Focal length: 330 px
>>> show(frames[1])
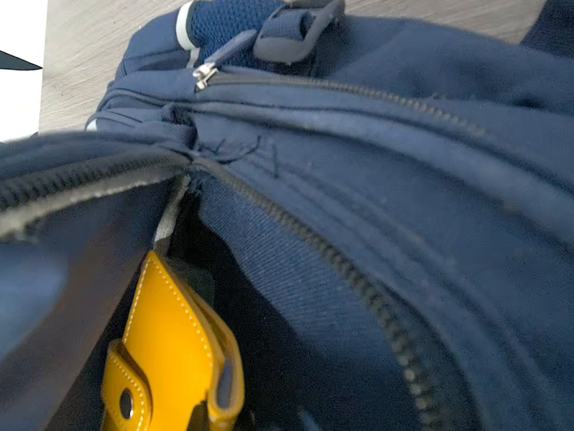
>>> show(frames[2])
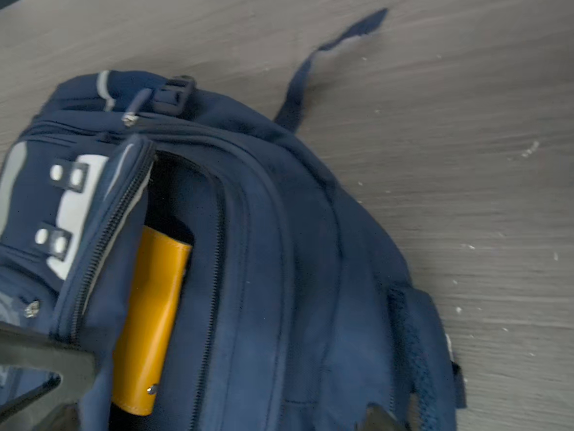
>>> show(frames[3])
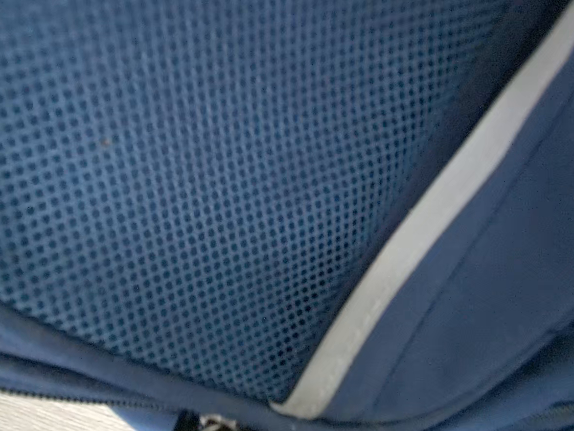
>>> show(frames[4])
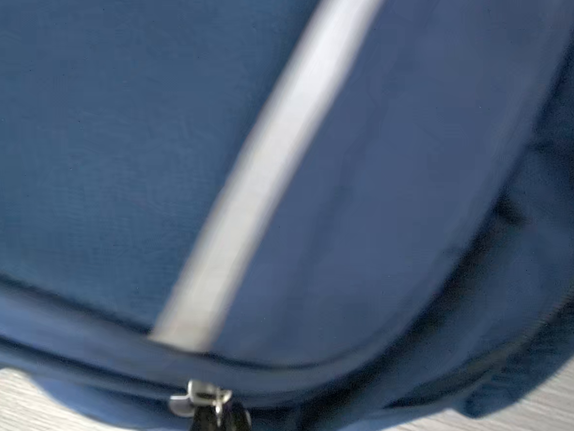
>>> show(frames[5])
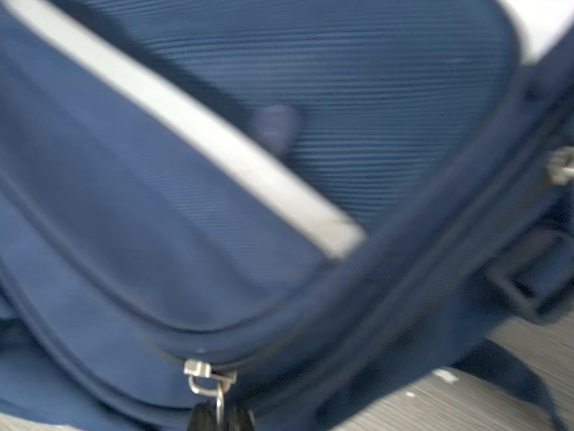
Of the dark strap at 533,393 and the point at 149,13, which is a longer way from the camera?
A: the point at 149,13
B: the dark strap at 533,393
B
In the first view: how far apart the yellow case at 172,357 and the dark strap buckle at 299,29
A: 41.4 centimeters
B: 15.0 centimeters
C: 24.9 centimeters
B
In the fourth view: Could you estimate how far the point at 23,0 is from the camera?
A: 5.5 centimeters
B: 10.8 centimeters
A
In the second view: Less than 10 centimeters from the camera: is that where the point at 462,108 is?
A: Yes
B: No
B
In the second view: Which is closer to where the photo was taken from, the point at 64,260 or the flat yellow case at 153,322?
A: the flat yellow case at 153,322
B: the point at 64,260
A
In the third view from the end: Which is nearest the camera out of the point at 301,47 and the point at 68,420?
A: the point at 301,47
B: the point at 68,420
A
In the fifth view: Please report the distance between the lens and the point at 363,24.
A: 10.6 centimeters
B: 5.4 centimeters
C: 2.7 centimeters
A
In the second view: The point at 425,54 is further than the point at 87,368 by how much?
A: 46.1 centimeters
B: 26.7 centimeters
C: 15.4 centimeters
C
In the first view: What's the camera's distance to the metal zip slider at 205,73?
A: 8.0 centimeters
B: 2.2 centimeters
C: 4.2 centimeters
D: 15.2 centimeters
D
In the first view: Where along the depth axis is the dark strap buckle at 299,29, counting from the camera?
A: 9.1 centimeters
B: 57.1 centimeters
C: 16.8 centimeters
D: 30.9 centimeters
C
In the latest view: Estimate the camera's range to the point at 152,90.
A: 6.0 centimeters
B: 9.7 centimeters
B
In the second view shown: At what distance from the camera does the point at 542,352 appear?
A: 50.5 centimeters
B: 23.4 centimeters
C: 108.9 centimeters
B
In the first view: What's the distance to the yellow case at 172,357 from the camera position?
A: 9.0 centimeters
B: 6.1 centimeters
A
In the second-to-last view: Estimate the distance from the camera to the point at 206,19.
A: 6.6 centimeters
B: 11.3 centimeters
A
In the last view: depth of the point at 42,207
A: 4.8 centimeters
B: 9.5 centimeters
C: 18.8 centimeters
B
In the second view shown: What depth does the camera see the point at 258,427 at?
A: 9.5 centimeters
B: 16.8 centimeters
B
